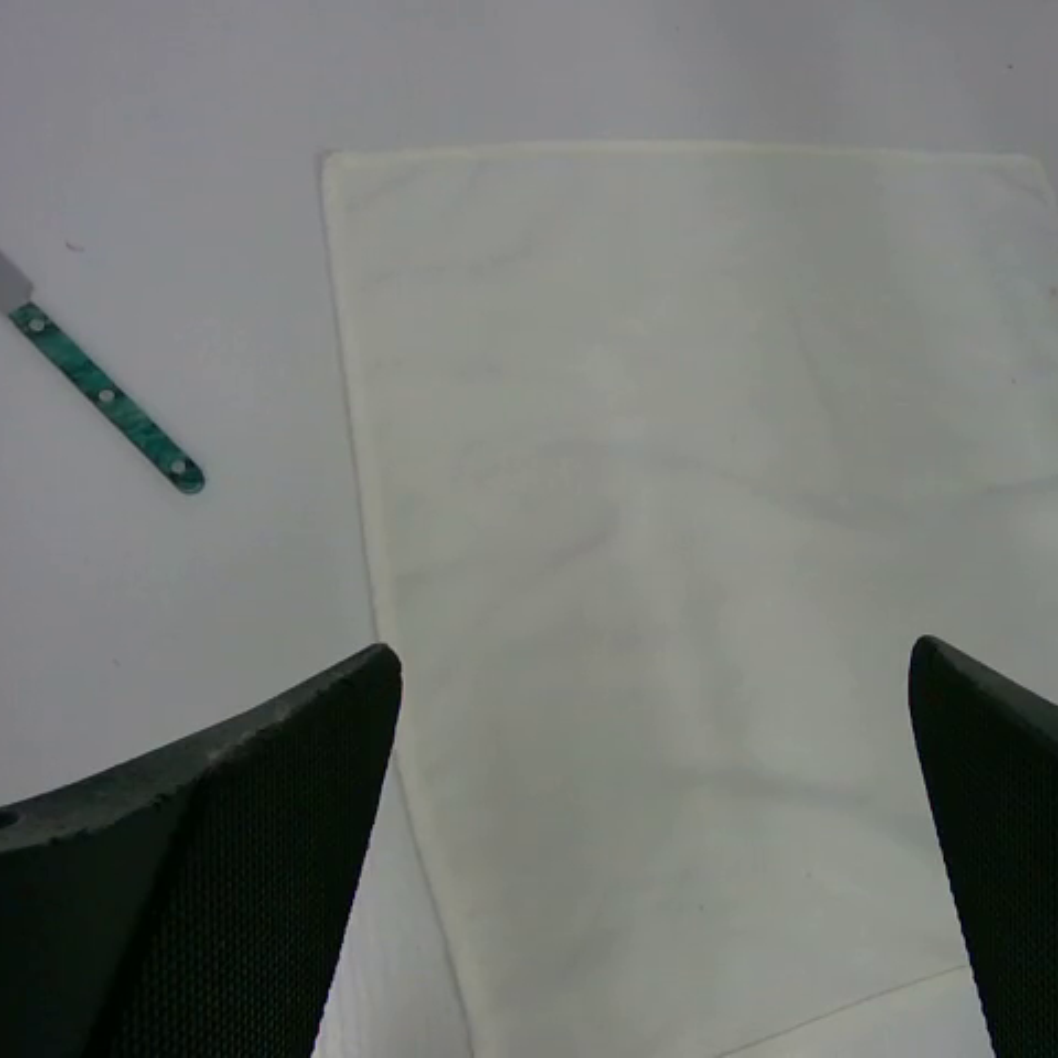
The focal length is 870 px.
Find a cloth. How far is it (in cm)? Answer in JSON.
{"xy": [724, 419], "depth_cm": 45.9}
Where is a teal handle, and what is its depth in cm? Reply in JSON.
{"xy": [117, 406], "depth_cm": 37.9}
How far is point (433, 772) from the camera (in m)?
0.369
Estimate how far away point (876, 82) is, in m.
0.570
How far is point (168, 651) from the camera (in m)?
0.356
